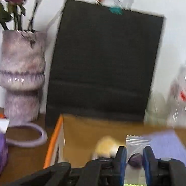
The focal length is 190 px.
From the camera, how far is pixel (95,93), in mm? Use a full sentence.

The z-distance from the camera to pixel (95,93) is 467mm.

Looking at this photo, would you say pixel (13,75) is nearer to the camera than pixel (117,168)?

nope

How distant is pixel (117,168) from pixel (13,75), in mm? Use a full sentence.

The real-world distance between pixel (13,75) and pixel (117,168) is approximately 418mm.

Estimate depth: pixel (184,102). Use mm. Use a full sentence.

Looking through the camera, pixel (184,102) is about 528mm away.

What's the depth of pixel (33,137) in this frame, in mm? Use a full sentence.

Relative to the camera, pixel (33,137) sits at a depth of 435mm.

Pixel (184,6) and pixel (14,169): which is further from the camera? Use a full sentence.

Of pixel (184,6) and pixel (14,169), the camera is farther from pixel (184,6).

